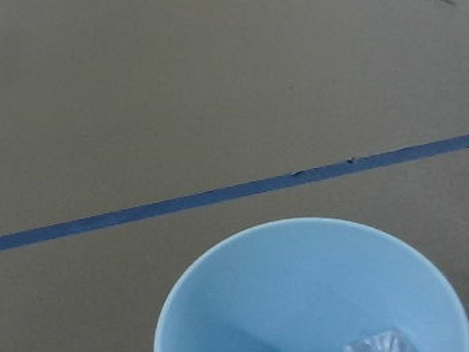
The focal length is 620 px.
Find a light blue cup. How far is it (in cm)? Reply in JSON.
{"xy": [272, 304], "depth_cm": 20.7}
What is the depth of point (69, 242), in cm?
30.3
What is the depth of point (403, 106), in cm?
36.8
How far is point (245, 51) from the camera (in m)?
0.439
